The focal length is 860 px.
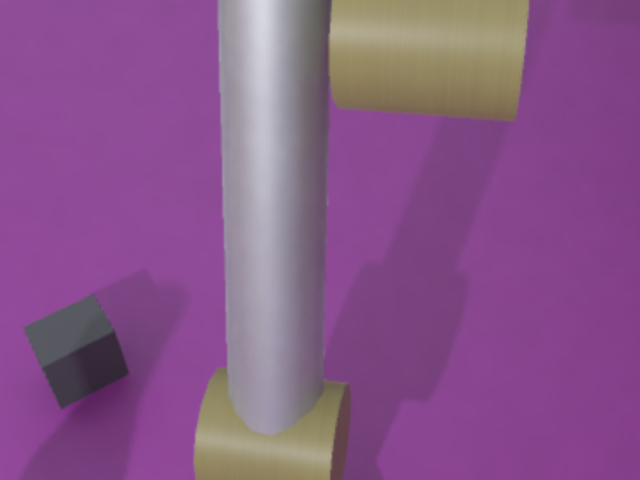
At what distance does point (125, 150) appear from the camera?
824 mm

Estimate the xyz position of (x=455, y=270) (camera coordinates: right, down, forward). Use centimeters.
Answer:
(10.9, 2.4, 69.6)

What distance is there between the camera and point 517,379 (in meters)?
0.62

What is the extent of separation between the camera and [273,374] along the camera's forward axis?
408 mm

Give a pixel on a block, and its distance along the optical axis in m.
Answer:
(76,351), 0.596 m

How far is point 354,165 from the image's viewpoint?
2.594 feet

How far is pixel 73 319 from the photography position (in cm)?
61.4

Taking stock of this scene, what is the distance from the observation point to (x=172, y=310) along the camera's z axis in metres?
0.68

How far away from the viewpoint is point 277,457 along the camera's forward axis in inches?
16.63

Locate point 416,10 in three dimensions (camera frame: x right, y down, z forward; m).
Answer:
(0.034, -0.080, 0.294)

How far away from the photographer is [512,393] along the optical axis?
61.4 centimetres
